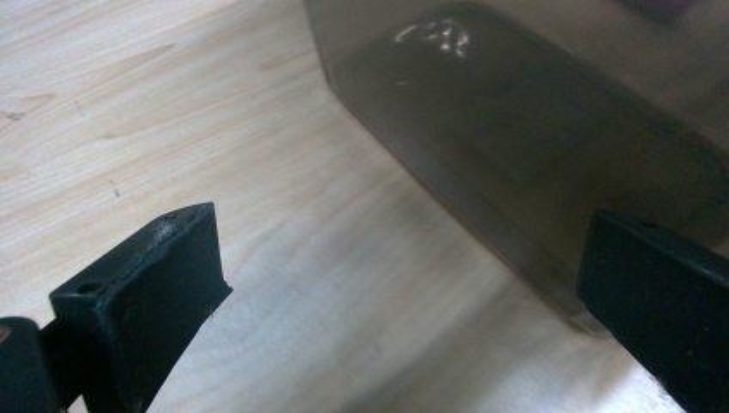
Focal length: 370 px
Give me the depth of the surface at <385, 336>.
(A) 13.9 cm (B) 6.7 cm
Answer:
A
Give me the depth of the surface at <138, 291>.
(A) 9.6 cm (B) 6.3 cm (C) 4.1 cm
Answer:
B
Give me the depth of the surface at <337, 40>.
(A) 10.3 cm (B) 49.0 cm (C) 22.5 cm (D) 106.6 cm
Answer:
C
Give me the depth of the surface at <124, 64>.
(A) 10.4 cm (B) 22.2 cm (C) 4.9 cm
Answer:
B
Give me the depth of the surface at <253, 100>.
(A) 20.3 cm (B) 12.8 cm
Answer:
A
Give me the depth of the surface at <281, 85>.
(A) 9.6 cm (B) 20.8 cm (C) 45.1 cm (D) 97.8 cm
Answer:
B
